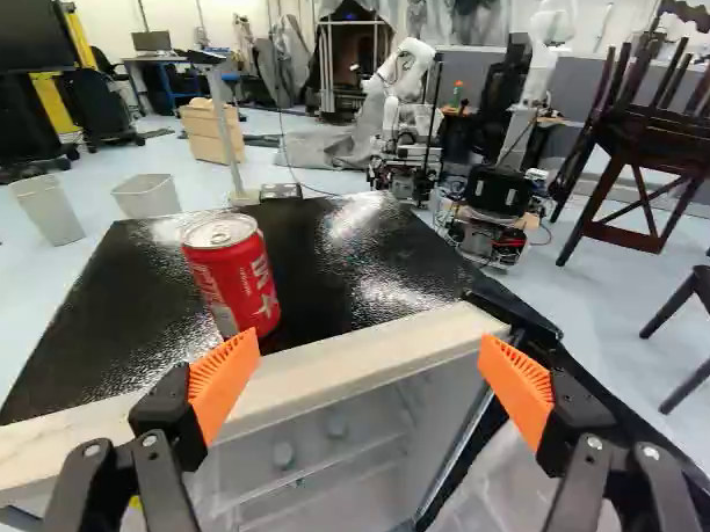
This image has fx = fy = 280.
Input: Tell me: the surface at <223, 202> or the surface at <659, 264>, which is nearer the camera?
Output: the surface at <659, 264>
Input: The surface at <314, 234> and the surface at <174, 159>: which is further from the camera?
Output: the surface at <174, 159>
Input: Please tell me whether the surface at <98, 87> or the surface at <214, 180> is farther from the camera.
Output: the surface at <98, 87>
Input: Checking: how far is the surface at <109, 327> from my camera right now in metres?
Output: 0.28 metres
